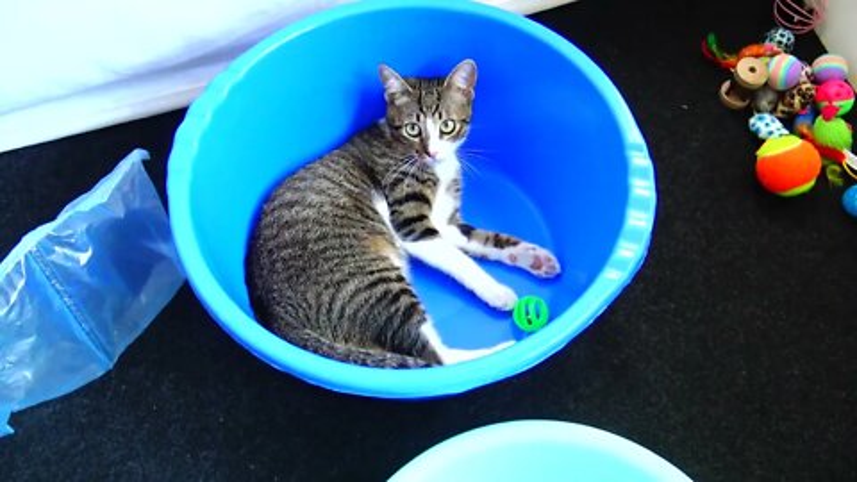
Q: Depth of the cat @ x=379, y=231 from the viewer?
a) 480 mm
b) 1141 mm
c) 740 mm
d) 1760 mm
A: b
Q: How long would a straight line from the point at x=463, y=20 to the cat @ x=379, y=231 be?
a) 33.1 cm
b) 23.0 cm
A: b
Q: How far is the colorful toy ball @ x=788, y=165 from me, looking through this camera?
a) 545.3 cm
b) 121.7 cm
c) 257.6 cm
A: b
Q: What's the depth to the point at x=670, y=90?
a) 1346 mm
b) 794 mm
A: a
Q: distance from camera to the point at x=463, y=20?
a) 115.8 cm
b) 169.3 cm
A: a
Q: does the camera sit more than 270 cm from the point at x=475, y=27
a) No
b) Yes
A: a
